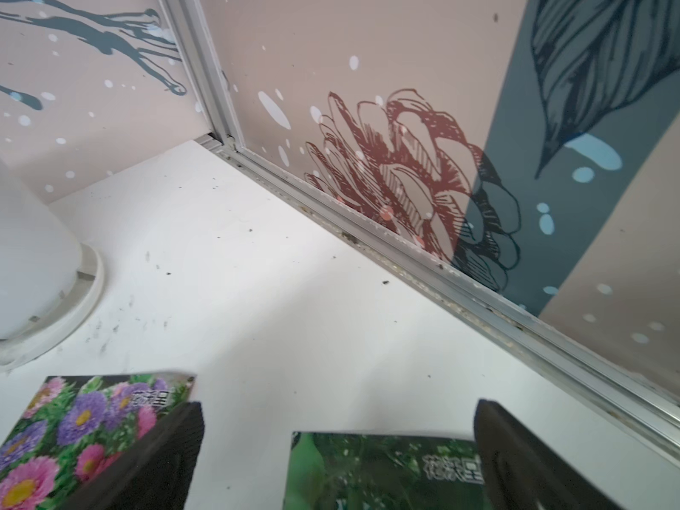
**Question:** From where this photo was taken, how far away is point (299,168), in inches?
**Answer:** I'd say 16.7 in.

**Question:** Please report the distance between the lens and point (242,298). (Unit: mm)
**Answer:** The depth is 240 mm.

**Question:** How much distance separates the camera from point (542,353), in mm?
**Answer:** It's about 217 mm away.

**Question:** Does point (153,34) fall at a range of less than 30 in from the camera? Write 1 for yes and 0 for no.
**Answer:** 1

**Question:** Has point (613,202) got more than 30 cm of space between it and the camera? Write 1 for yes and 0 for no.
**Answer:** 0

